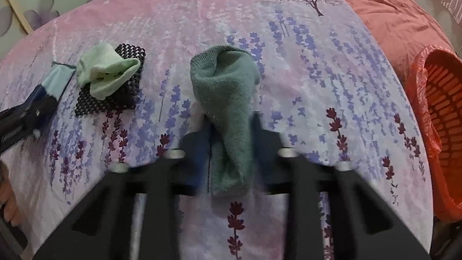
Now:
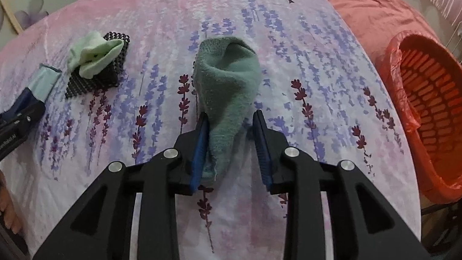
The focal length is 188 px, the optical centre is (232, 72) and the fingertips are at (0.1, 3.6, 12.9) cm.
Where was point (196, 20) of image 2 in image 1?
[220, 33]
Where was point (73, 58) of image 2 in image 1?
[82, 71]
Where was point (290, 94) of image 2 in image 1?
[325, 124]
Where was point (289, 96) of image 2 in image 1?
[324, 127]
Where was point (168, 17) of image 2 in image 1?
[188, 28]
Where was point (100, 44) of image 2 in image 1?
[112, 63]
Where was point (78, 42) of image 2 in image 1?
[88, 52]
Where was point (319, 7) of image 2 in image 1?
[348, 22]
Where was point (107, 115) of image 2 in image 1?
[124, 142]
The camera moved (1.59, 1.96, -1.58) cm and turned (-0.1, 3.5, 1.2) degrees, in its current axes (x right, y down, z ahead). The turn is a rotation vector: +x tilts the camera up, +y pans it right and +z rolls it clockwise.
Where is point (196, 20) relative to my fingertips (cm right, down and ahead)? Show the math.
Same point in image 1: (220, 33)
Lens distortion: too large to triangulate
Depth ≈ 20.9 cm
Right of the camera ≈ -4.1 cm
Down from the camera ≈ -6.1 cm
Offset = (right, down, depth) - fingertips = (-4.1, -6.1, 20.9) - (0.1, 3.6, 12.9) = (-4.2, -9.7, 8.0) cm
If I closed now, would that point be between the fingertips? no
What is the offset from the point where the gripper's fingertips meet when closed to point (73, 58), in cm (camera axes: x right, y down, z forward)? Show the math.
Same point in image 1: (82, 71)
Lens distortion: too large to triangulate
Depth ≈ 16.8 cm
Right of the camera ≈ -19.5 cm
Down from the camera ≈ -1.7 cm
Offset = (right, down, depth) - fingertips = (-19.5, -1.7, 16.8) - (0.1, 3.6, 12.9) = (-19.6, -5.3, 3.9) cm
If I closed now, would that point be between the fingertips? no
